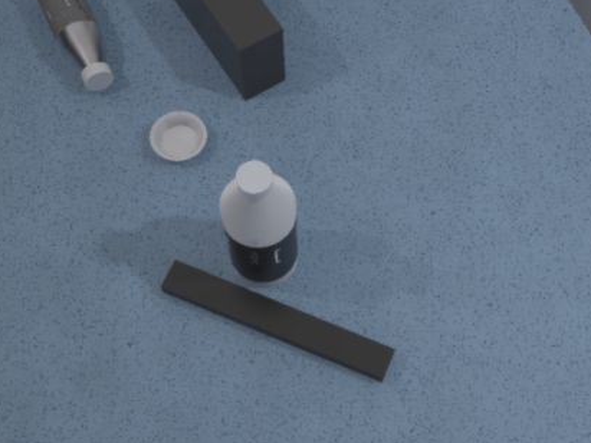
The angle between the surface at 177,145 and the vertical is 90°.
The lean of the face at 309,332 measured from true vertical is 90°.
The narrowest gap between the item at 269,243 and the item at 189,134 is 9.4 centimetres.
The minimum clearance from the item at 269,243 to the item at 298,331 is 0.9 centimetres.
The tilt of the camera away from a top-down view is 24°.
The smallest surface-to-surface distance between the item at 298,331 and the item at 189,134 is 10.9 centimetres.
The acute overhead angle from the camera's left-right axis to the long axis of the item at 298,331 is 24°.
